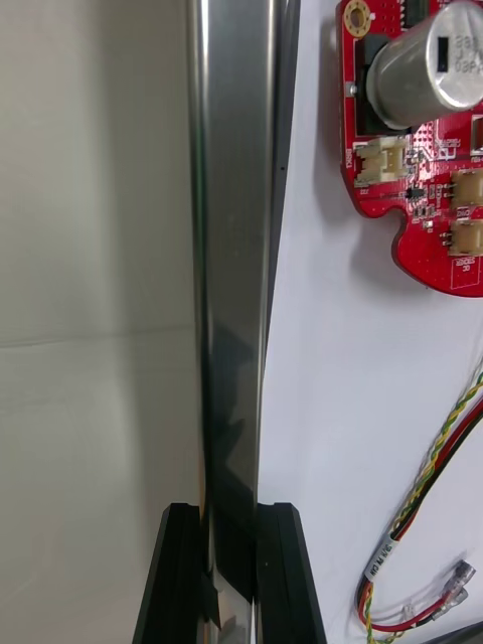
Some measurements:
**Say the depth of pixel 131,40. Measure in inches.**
3.4 inches.

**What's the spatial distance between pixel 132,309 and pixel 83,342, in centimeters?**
1.7 centimeters.

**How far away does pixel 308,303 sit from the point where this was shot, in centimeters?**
12.6 centimeters.

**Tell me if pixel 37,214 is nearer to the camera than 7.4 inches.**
Yes.

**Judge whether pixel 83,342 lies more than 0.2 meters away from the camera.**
No.

